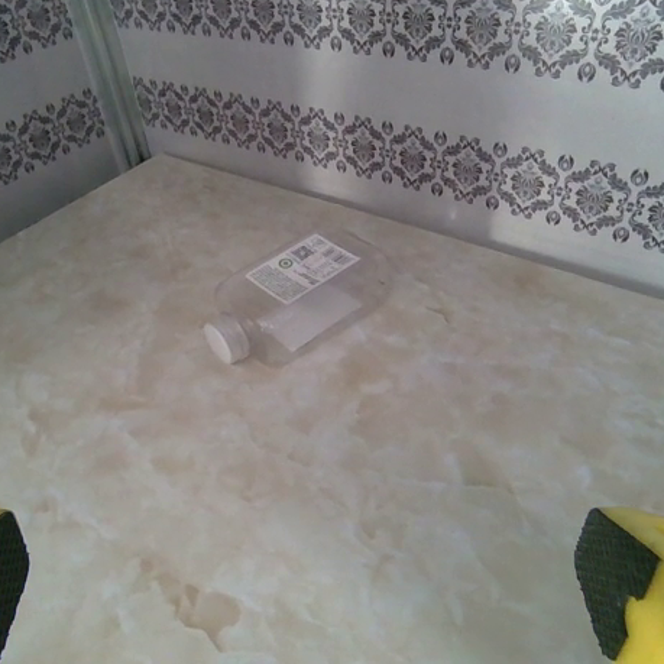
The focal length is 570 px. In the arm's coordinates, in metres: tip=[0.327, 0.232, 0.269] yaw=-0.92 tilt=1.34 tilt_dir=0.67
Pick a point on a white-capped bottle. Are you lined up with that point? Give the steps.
White-capped bottle: at (278, 295)
Going straight down, the gripper lands: below the picture
Offset right in the picture ≈ -0.036 m
Offset up in the picture ≈ 0.330 m
Picture right, in the arm's axes = (cos(yaw), sin(yaw)) = (cos(-0.92), sin(-0.92)) = (0.606, -0.796)
Picture up, in the arm's axes = (-sin(yaw), cos(yaw)) = (0.796, 0.606)
Move = offset right × picture right + offset up × picture up = -0.036 × (0.606, -0.796) + 0.330 × (0.796, 0.606) = (0.241, 0.229) m
Target = tip + move = (0.327, 0.232) + (0.241, 0.229) = (0.568, 0.461) m
Length of the move = √(0.241² + 0.229²) = 0.332 m
Lined up (within 0.02 m)? 0.332 ≥ 0.02, so no
